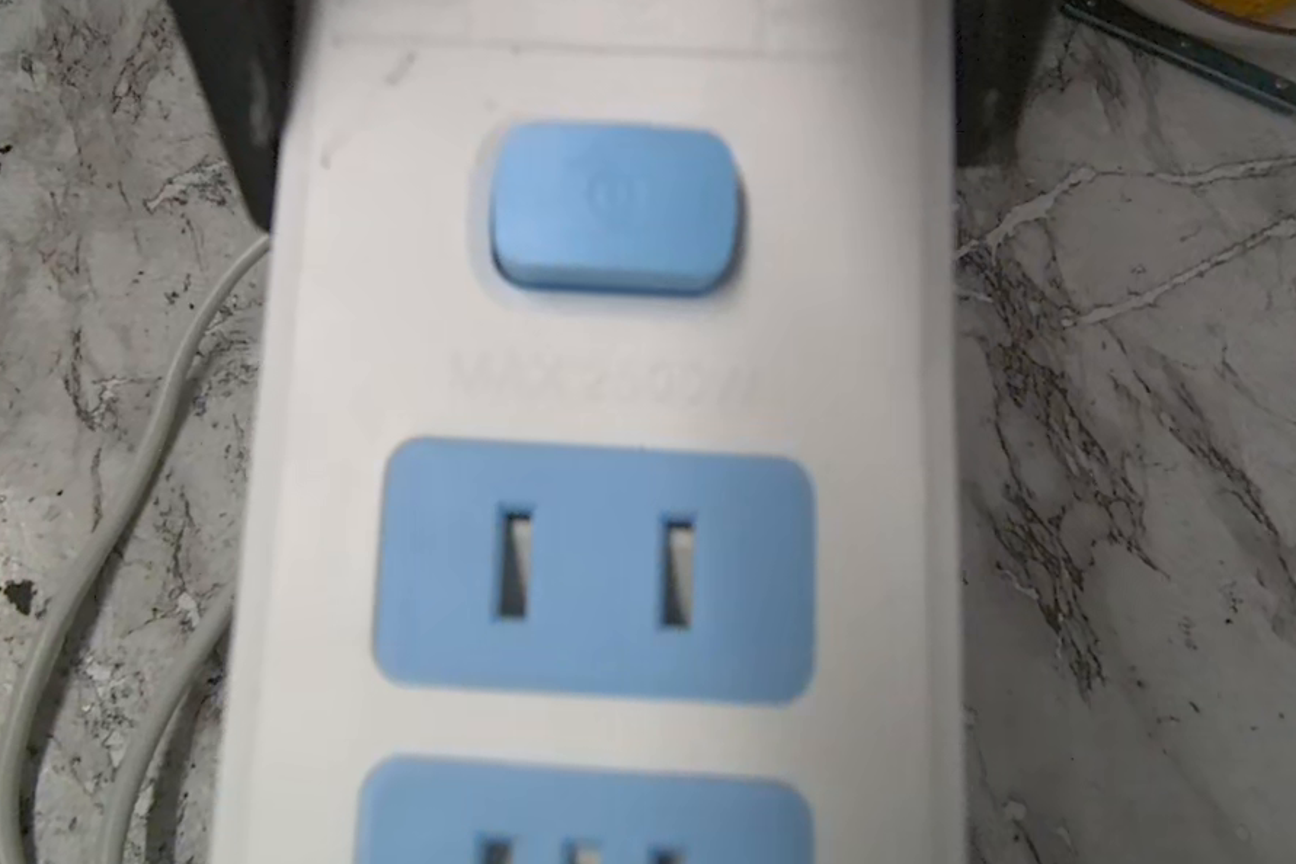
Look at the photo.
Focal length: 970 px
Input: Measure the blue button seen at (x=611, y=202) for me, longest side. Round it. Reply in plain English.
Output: Around 2 cm, longest side.
